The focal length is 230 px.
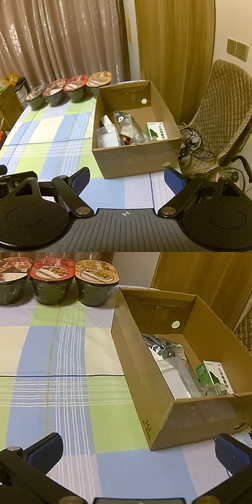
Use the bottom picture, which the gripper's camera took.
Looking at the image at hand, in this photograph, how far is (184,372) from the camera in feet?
1.385

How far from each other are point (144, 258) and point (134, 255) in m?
0.159

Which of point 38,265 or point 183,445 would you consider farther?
point 38,265

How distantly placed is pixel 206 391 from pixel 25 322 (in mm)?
473

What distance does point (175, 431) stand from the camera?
34.1 cm

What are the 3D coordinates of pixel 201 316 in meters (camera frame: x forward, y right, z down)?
(0.553, 0.190, -0.156)

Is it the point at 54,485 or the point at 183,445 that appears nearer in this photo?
the point at 54,485

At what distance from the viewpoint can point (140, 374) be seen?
1.303 ft

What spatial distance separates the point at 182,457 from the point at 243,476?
326 millimetres

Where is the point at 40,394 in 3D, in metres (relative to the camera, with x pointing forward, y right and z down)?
(0.417, -0.162, 0.031)

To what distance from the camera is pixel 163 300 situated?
0.550m

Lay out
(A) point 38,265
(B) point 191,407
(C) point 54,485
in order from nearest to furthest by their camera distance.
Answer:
(C) point 54,485 → (B) point 191,407 → (A) point 38,265

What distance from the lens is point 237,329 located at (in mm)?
969

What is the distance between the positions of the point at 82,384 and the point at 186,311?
0.341 m

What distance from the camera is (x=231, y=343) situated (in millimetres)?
453

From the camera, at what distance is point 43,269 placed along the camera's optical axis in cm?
60.5

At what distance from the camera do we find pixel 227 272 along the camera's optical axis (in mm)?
850

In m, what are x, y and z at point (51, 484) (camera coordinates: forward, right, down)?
(0.069, -0.025, 0.035)

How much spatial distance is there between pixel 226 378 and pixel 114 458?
28.9 centimetres

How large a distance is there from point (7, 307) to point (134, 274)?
0.668m

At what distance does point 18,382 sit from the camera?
1.395ft

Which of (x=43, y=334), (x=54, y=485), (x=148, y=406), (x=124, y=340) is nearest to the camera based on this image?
(x=54, y=485)

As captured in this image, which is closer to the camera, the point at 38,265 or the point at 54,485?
the point at 54,485
